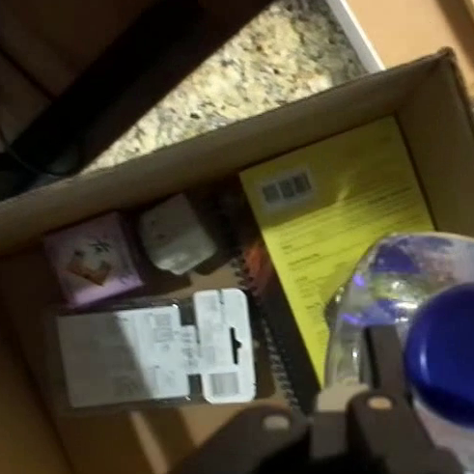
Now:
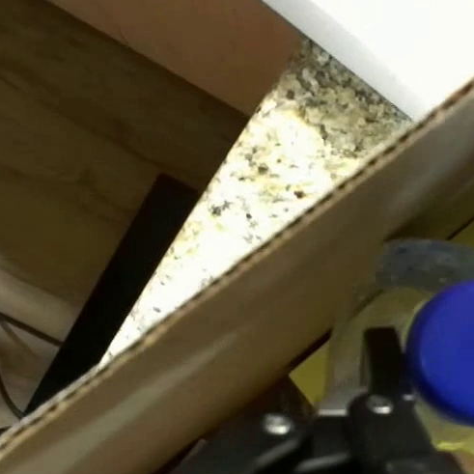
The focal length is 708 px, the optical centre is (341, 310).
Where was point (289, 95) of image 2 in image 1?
[289, 7]
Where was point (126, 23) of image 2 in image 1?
out of view
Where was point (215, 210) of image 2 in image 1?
[223, 63]
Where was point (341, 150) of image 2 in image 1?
[309, 53]
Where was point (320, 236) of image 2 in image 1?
[264, 119]
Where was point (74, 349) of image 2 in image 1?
[64, 106]
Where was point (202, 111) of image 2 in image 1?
out of view
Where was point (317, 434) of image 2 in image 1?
on the gripper
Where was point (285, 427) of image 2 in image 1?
on the gripper
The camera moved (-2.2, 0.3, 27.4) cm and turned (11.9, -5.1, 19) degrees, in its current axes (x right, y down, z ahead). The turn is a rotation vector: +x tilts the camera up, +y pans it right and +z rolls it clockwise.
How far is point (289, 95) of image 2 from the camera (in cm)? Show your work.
Same point in image 1: (289, 7)
Lens distortion: small
With the camera's turn undone = (289, 7) rotated by (-11.9, 5.1, -19) degrees = (286, 189)
Parallax in y = 189 - 95 = 94 px
Pixels from centre = 189 - 310 = -121 px
Depth = (focal length * move down - pixels from centre * move ahead) / parallax = (708 * 0.3 - (-121) * 27.4) / 94 = (212.4 - (-3315.4)) / 94 = 3527.8 / 94 = 37.5 cm
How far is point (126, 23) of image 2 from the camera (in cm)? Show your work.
Same point in image 1: out of view, so can't triangulate
Depth ≈ 106.8 cm
